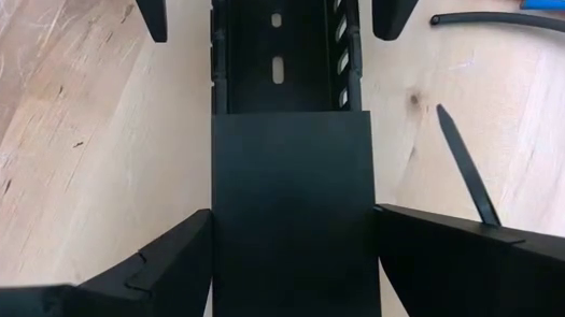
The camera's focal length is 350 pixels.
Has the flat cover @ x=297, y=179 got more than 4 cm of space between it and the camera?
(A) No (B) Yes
B
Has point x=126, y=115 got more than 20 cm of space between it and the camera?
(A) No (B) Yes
A
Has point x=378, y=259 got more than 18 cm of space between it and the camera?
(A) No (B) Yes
A
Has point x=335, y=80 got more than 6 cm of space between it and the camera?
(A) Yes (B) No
A
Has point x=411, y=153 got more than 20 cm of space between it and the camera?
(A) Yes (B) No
B
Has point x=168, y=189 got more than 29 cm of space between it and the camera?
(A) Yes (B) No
B
